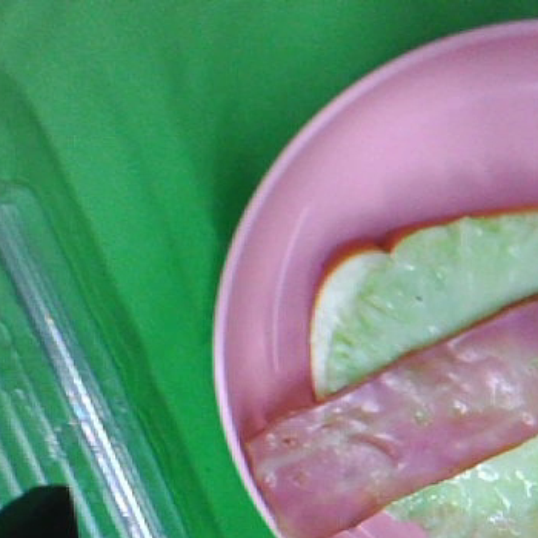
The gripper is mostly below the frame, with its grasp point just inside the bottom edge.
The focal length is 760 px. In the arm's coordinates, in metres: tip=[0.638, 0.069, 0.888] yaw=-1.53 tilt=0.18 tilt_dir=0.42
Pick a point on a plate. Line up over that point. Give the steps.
Plate: at (529, 111)
Spot straight below the gripper: (353, 353)
Error right in the picture: about 0.054 m
Error up in the picture: about 0.079 m
Picture right, in the arm's axes = (cos(yaw), sin(yaw)) = (cos(-1.53), sin(-1.53)) = (0.041, -0.999)
Picture up, in the arm's axes = (-sin(yaw), cos(yaw)) = (0.999, 0.041)
Move = error right * picture right + error up * picture up = 0.054 * (0.041, -0.999) + 0.079 * (0.999, 0.041) = (0.081, -0.051) m
Target = tip + move = (0.638, 0.069) + (0.081, -0.051) = (0.719, 0.018) m
Distance to move = sqrt(0.081^2 + (-0.051)^2) = 0.096 m
Lined up before the move (within 0.02 m)? 0.096 >= 0.02, so no
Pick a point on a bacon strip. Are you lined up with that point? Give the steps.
Bacon strip: at (464, 398)
Spot straight below the gripper: (353, 353)
Error right in the picture: about 0.037 m
Error up in the picture: about -0.012 m
Picture right, in the arm's axes = (cos(yaw), sin(yaw)) = (cos(-1.53), sin(-1.53)) = (0.041, -0.999)
Picture up, in the arm's axes = (-sin(yaw), cos(yaw)) = (0.999, 0.041)
Move = error right * picture right + error up * picture up = 0.037 * (0.041, -0.999) + (-0.012) * (0.999, 0.041) = (-0.010, -0.037) m
Target = tip + move = (0.638, 0.069) + (-0.010, -0.037) = (0.628, 0.032) m
Distance to move = sqrt((-0.010)^2 + (-0.037)^2) = 0.038 m
Lined up (within 0.02 m)? 0.038 >= 0.02, so no
